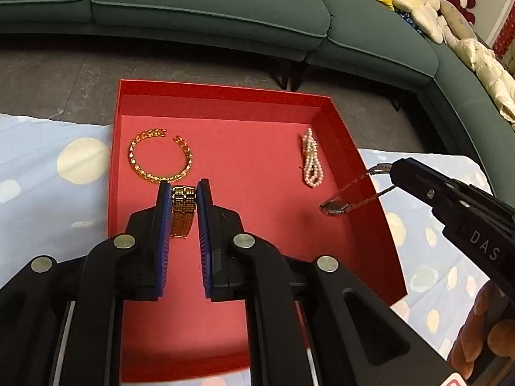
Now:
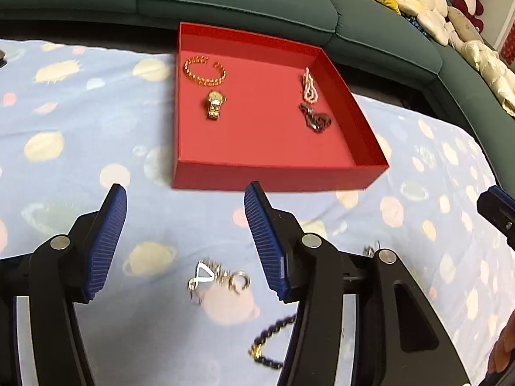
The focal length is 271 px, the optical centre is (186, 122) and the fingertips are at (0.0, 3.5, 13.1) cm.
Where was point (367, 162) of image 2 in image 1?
[381, 277]
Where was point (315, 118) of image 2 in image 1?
[323, 215]
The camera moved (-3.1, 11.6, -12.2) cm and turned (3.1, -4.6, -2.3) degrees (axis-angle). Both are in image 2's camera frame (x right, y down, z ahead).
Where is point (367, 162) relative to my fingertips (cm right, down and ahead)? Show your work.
In image 1: (381, 277)
Lens distortion: too large to triangulate
Depth ≈ 27.9 cm
Right of the camera ≈ 22.4 cm
Down from the camera ≈ 4.9 cm
From the fingertips = (right, down, depth) - fingertips = (22.4, 4.9, 27.9) - (0.0, 3.5, 13.1) = (22.4, 1.4, 14.8) cm
Between the fingers? no
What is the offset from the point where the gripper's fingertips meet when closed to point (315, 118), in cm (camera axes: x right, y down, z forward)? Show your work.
In image 1: (323, 215)
Lens distortion: too large to triangulate
Depth ≈ 33.3 cm
Right of the camera ≈ 17.2 cm
Down from the camera ≈ -0.6 cm
From the fingertips = (right, down, depth) - fingertips = (17.2, -0.6, 33.3) - (0.0, 3.5, 13.1) = (17.2, -4.1, 20.2) cm
Between the fingers? no
